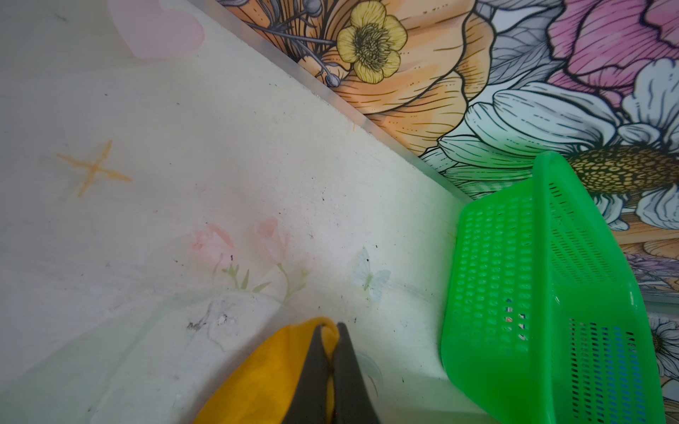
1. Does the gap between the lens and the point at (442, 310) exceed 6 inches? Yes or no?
Yes.
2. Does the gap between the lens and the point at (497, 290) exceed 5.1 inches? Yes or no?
Yes.
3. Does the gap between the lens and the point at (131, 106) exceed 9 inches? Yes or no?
No.
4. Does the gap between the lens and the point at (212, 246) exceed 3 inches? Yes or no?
Yes.
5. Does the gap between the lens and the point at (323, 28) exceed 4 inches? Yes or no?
Yes.
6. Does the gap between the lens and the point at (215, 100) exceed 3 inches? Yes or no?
Yes.
